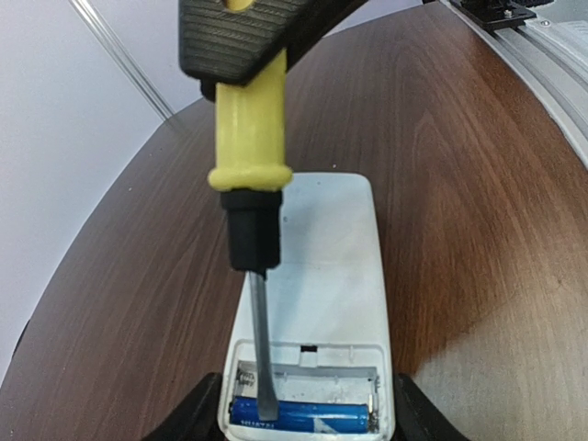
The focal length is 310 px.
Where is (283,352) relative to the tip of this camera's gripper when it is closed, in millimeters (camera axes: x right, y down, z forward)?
(-7, -14, 0)

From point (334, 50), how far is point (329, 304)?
1.411 feet

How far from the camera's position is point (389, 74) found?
275mm

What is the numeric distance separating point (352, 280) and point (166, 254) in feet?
0.65

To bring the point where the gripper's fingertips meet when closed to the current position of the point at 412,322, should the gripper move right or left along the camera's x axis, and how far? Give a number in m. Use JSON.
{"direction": "right", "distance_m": 0.044}

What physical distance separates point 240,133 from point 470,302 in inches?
4.19

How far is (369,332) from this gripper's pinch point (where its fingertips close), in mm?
29

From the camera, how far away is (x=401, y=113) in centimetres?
21.9

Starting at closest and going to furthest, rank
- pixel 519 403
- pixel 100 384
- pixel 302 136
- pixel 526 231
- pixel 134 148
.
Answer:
pixel 519 403 < pixel 526 231 < pixel 100 384 < pixel 302 136 < pixel 134 148

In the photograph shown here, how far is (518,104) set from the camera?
6.44 inches

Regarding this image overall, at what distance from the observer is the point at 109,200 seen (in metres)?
0.50

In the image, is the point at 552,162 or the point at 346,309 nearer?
the point at 346,309

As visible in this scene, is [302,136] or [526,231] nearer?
[526,231]

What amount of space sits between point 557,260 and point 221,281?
0.18 meters

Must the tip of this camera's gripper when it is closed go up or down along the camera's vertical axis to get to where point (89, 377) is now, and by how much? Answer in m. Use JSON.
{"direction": "down", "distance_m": 0.071}

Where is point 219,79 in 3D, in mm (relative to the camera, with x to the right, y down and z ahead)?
(-18, -32, 59)

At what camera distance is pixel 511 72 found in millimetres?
188

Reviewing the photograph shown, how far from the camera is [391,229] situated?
154 mm

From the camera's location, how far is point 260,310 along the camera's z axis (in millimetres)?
83

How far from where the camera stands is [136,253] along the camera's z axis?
28.9cm

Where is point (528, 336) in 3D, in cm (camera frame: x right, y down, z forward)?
(8.4, 4.0, 8.9)

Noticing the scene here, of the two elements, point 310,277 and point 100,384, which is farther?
point 100,384

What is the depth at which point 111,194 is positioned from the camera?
524 millimetres

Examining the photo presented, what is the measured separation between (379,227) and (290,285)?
0.225 ft

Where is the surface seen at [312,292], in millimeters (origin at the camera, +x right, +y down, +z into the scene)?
(4, 22, 109)

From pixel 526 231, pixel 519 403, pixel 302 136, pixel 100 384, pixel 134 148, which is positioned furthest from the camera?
pixel 134 148
